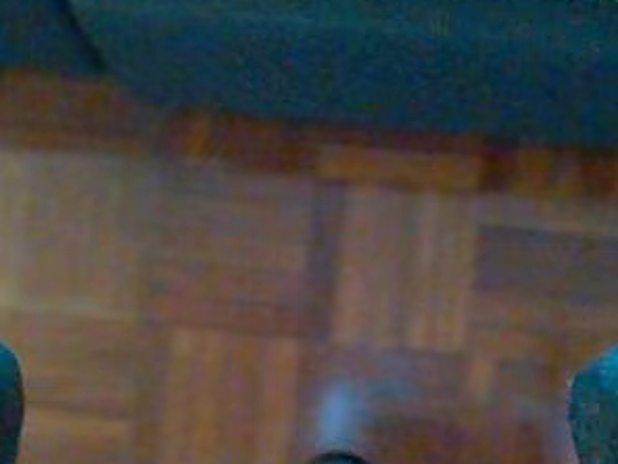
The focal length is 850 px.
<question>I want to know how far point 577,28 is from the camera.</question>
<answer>41.6 cm</answer>
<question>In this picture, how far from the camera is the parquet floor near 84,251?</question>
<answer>64.7 cm</answer>
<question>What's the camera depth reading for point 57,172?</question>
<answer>65.1 cm</answer>
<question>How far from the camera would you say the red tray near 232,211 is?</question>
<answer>I don't see a red tray.</answer>
